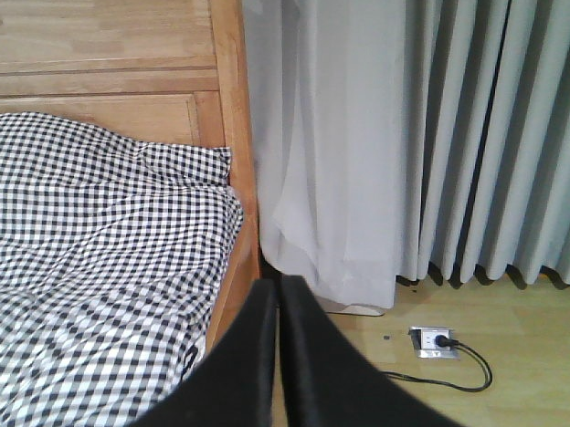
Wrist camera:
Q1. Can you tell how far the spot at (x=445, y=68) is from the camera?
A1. around 1.2 m

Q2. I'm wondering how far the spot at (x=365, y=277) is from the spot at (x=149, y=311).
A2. around 0.8 m

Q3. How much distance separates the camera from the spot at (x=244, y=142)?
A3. around 1.1 m

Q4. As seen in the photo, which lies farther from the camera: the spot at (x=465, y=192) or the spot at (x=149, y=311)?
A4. the spot at (x=465, y=192)

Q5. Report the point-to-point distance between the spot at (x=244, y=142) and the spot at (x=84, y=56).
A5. around 0.4 m

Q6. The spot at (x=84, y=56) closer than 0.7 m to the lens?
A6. no

